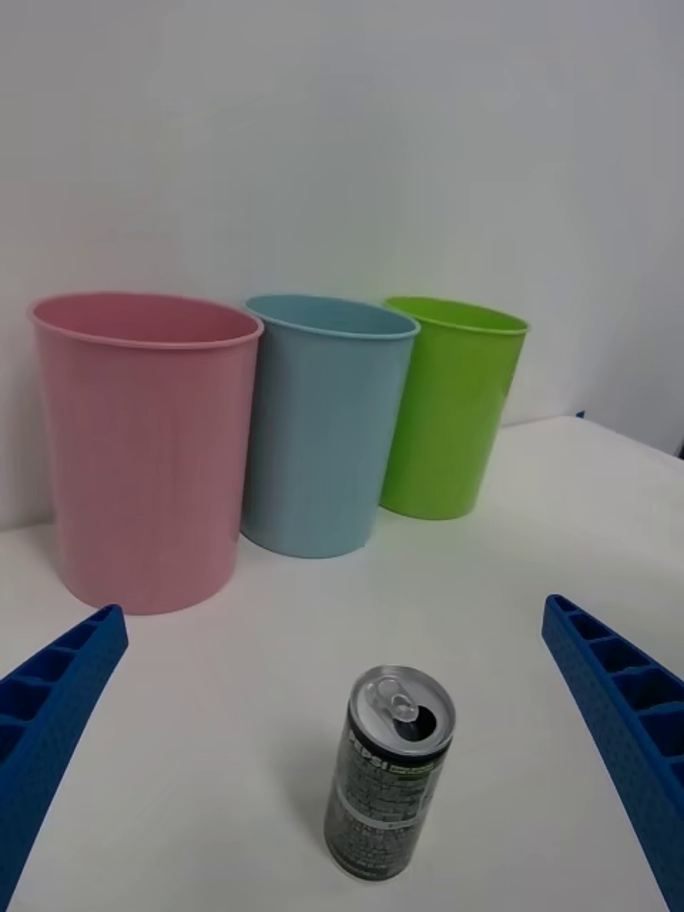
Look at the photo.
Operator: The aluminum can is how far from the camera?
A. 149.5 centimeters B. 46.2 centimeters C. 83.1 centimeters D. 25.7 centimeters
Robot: D.
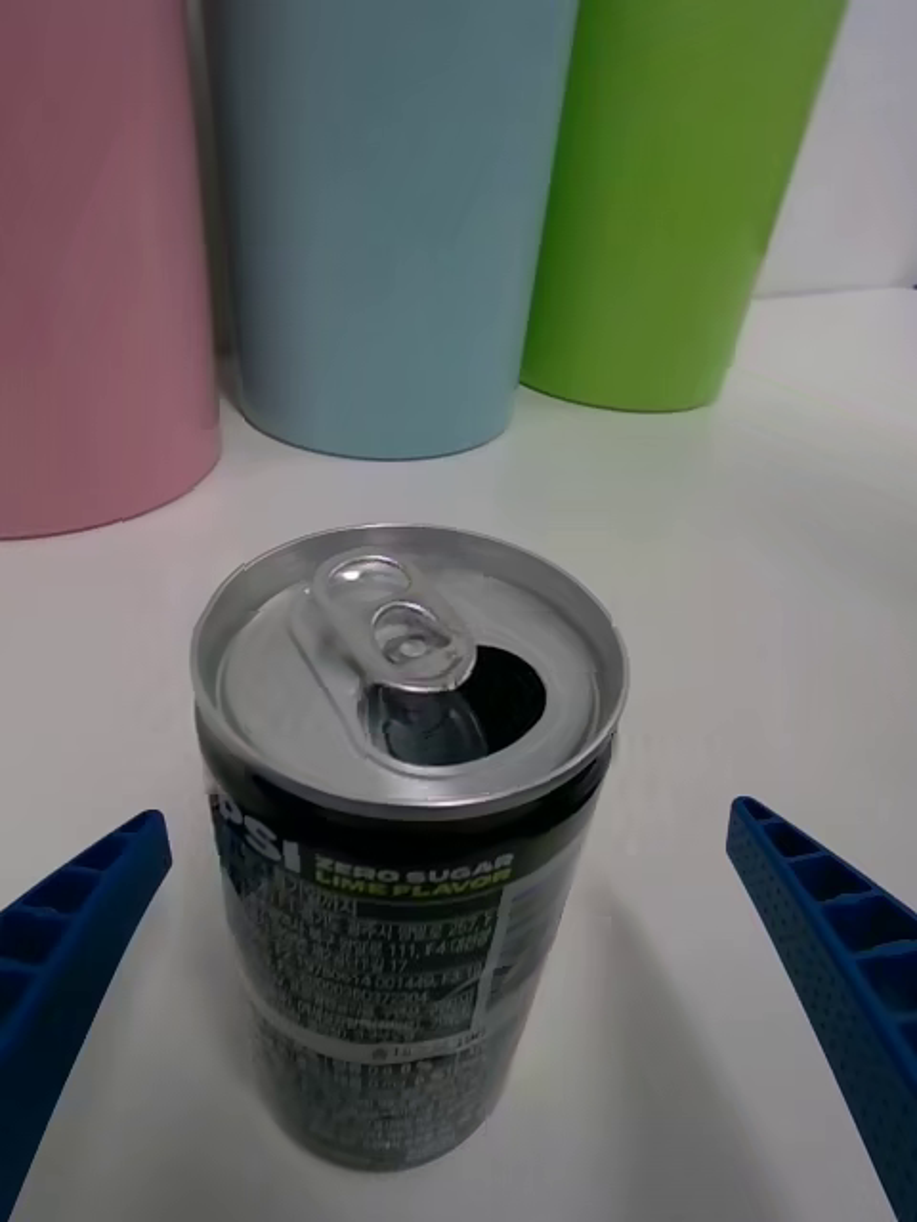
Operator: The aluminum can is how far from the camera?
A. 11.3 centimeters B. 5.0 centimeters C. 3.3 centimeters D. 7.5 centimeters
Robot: D.
